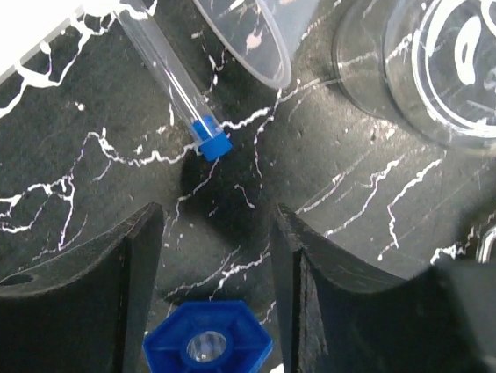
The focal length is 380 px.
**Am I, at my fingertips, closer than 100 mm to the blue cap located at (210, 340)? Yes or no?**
yes

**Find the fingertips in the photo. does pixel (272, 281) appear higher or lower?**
lower

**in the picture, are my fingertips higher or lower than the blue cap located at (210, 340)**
higher

